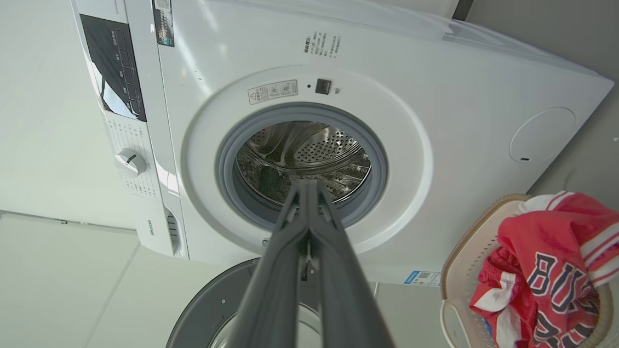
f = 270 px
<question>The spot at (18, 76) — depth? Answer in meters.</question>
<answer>0.959 meters.</answer>
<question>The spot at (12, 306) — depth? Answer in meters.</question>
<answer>1.082 meters.</answer>
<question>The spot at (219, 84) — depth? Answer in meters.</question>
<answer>0.404 meters.</answer>
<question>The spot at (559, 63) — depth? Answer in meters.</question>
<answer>0.396 meters.</answer>
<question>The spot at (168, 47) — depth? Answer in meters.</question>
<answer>0.372 meters.</answer>
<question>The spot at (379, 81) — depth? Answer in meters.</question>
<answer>0.400 meters.</answer>
